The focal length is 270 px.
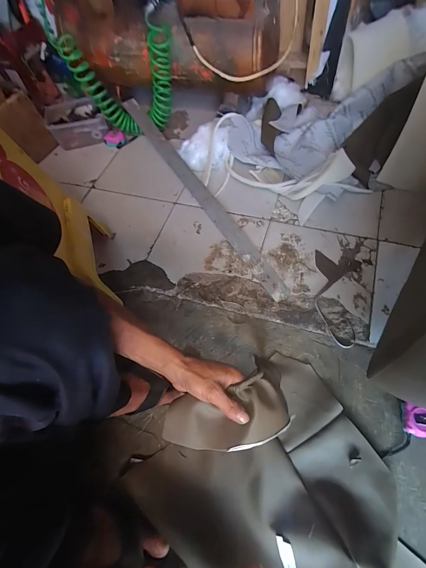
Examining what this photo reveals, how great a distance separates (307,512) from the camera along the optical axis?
0.40m

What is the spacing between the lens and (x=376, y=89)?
0.87 m

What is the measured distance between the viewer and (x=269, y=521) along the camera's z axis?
1.330 feet

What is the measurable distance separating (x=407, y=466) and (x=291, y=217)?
0.64 meters

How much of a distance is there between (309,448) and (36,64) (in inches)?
57.90

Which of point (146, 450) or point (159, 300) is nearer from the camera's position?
point (146, 450)

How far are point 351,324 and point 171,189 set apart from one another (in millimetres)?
644

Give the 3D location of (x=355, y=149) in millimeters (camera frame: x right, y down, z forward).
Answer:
(455, -412, 825)

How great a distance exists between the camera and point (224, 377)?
1.254 feet

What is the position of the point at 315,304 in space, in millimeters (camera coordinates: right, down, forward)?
(259, 55, 626)

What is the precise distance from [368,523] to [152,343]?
456 mm

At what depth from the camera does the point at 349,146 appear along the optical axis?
0.81 m

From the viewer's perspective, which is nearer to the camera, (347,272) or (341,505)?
(341,505)

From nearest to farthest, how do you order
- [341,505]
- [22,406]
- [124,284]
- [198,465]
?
[22,406], [341,505], [198,465], [124,284]

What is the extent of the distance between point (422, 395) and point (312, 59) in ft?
3.74

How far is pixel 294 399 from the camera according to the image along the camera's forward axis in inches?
20.36

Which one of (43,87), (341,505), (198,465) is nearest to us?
(341,505)

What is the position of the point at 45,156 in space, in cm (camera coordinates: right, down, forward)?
(-55.0, -41.6, 102.1)

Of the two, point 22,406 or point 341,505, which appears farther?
point 341,505

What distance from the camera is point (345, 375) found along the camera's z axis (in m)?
0.54

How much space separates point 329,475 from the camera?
1.421ft

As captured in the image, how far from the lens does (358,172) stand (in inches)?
30.94

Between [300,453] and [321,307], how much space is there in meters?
0.33
